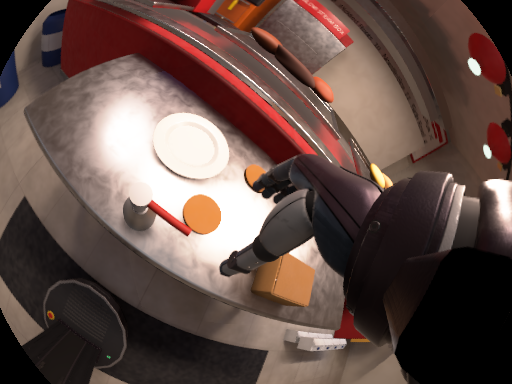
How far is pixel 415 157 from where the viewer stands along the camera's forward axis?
2607 millimetres

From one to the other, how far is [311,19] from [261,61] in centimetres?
167.2

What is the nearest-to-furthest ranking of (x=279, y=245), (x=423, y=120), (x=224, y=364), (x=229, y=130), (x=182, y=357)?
(x=279, y=245)
(x=229, y=130)
(x=182, y=357)
(x=224, y=364)
(x=423, y=120)

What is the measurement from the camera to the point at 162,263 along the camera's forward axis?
0.317 meters

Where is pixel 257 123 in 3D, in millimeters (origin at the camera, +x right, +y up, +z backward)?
(7, 299, -699)

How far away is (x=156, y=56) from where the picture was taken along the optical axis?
537 millimetres

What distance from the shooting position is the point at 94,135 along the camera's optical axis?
0.291 meters

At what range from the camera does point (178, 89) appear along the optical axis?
54.9 centimetres

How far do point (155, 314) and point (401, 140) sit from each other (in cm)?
439.6

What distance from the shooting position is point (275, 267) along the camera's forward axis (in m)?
0.411

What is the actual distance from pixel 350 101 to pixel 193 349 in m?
3.836

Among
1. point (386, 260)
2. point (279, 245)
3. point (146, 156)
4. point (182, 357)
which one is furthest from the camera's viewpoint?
point (182, 357)

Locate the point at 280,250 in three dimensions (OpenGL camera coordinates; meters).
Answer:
(0.013, -0.031, -0.085)

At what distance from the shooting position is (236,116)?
0.701 metres

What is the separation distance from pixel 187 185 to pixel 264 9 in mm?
2804

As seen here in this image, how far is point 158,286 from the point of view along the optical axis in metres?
0.885

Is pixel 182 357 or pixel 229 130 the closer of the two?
pixel 229 130

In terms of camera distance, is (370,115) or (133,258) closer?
(133,258)

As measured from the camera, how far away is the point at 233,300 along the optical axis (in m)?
0.380

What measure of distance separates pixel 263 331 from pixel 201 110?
67.40 inches

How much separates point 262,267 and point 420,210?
18.74 inches

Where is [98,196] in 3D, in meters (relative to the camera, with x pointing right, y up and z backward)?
(-0.360, -0.010, -0.268)

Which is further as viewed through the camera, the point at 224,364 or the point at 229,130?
the point at 224,364
